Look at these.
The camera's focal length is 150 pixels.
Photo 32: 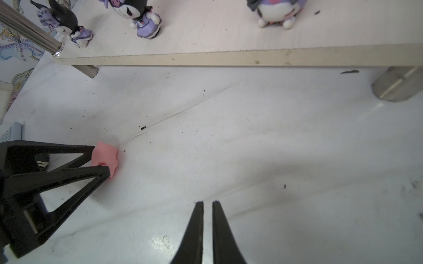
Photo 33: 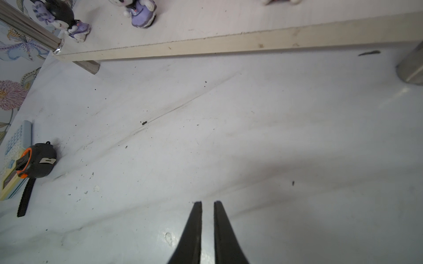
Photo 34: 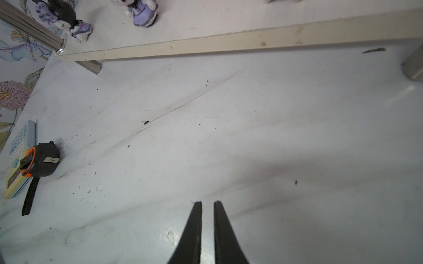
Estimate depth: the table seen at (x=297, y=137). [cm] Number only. 12.7
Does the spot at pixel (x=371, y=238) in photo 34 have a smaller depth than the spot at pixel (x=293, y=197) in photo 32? Yep.
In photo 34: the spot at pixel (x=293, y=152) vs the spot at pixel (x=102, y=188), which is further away spot at pixel (x=102, y=188)
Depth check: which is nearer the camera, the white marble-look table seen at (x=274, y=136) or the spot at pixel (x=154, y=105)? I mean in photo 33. white marble-look table seen at (x=274, y=136)
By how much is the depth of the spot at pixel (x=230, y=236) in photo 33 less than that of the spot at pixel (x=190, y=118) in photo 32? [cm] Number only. 12.7
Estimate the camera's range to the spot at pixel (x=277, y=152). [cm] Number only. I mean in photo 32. 14.1
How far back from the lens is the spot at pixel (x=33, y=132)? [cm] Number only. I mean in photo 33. 36.8
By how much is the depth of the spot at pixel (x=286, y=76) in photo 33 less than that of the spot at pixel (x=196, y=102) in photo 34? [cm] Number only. 3.8
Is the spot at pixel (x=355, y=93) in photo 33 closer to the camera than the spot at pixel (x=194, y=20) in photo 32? Yep.
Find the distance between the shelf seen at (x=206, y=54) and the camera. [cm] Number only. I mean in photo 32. 13.1
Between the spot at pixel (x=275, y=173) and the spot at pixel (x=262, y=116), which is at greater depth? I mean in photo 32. spot at pixel (x=262, y=116)
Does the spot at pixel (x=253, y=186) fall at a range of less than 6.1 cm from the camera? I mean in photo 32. Nope.
